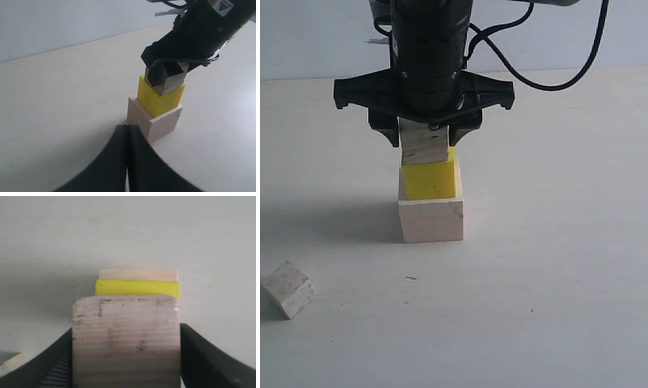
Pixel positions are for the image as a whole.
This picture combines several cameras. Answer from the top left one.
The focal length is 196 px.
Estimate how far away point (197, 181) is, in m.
0.370
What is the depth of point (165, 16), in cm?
82.2
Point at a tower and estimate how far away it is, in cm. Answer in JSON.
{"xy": [156, 108], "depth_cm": 35.2}
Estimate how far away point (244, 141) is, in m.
0.440
